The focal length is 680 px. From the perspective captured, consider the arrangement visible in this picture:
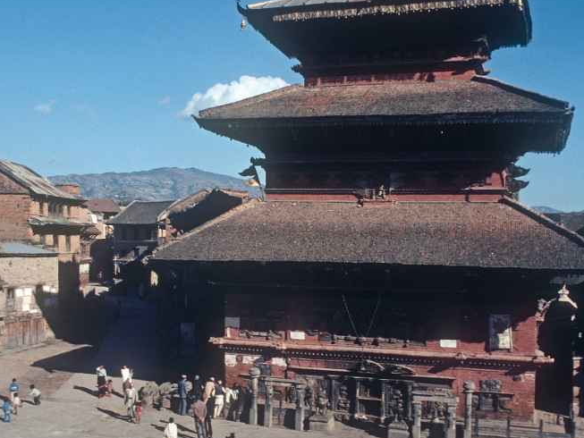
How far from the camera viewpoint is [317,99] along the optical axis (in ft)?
96.3

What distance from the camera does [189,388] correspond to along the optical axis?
2841 centimetres

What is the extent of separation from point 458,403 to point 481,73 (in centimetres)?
1389

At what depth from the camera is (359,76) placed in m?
30.5

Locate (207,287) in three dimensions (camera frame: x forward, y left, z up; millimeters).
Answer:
(32333, 4020, -3268)

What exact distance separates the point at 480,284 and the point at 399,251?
10.8ft

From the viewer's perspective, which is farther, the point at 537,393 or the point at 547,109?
the point at 537,393

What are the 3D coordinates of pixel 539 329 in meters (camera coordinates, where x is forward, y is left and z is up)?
(28.63, -10.37, -4.62)

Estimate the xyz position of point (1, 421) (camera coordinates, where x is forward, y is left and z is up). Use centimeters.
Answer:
(2765, 1195, -833)

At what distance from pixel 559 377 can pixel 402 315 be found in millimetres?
10093

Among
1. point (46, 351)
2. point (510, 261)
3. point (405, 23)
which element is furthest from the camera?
point (46, 351)

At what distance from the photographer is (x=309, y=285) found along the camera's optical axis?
26652mm

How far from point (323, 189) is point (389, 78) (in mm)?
5895

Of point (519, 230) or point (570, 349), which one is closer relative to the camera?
point (519, 230)

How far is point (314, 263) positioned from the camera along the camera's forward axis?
82.1ft

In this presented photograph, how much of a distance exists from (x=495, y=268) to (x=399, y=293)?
4.22 meters

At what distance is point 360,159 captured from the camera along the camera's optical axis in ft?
92.3

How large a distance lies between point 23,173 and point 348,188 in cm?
3877

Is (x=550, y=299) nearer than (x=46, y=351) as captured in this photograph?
Yes

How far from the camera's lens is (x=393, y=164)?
27.8 metres

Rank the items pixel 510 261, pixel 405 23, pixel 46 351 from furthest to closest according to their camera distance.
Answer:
1. pixel 46 351
2. pixel 405 23
3. pixel 510 261

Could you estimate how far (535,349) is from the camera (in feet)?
81.1

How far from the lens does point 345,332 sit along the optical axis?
26.5m
